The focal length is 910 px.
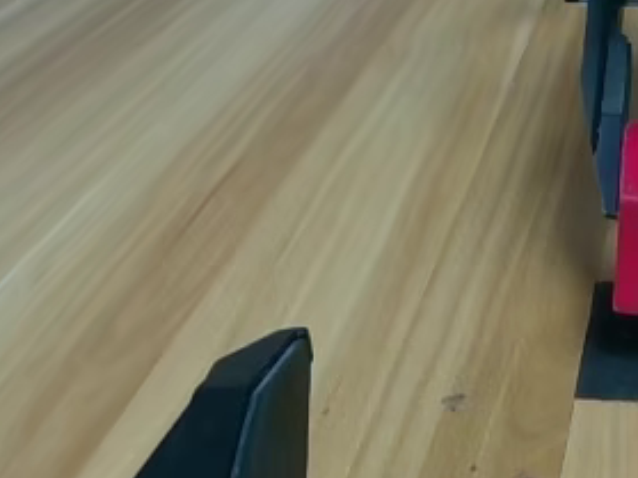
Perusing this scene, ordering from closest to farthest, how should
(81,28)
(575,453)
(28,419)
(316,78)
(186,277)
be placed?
(575,453)
(28,419)
(186,277)
(316,78)
(81,28)

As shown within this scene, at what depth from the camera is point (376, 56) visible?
18.89 inches

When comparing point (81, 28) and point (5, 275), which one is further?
point (81, 28)

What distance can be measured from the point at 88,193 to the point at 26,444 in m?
0.154

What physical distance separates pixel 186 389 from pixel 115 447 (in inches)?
1.10

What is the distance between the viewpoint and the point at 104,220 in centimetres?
39.0

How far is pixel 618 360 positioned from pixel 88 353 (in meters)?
0.176

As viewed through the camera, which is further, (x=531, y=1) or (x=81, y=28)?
(x=81, y=28)

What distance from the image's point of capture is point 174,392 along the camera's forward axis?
0.292 meters

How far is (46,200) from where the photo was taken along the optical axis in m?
0.416

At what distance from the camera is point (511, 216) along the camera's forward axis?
33.4cm

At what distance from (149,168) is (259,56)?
4.64 inches

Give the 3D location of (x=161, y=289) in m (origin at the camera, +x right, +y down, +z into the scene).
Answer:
(-0.056, 0.019, 0.341)

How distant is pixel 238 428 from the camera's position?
96 mm

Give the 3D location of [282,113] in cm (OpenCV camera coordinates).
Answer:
(-1.6, -6.0, 44.4)

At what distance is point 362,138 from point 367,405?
169mm

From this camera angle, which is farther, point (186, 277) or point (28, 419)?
point (186, 277)

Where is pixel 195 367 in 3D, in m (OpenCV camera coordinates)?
(-0.039, 0.042, 0.299)

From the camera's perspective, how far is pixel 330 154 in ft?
1.313

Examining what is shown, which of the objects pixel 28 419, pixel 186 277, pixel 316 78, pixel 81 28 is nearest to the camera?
pixel 28 419

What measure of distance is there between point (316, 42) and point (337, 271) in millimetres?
217

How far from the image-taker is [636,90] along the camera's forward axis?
1.298 ft

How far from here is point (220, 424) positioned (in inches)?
3.81
